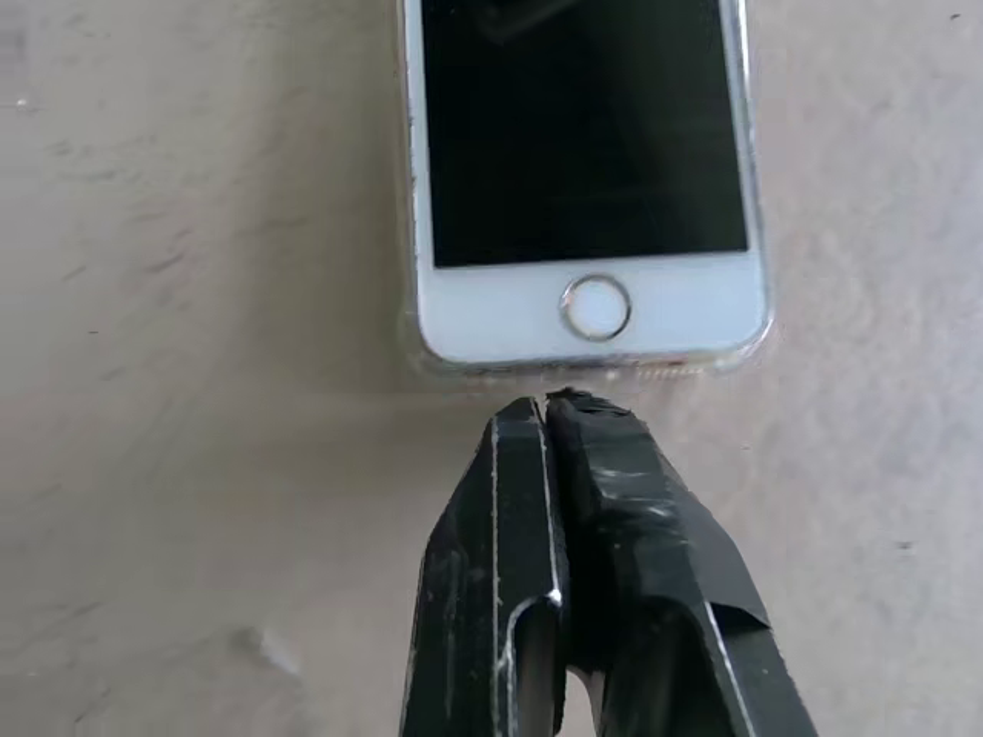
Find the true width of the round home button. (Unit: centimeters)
1.1 cm
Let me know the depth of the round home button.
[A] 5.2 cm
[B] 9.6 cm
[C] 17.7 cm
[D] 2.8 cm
[B]
